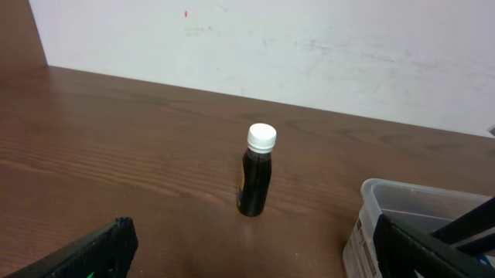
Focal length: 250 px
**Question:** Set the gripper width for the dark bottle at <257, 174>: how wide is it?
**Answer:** About 3.2 cm.

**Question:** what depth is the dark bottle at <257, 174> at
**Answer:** About 27.6 cm.

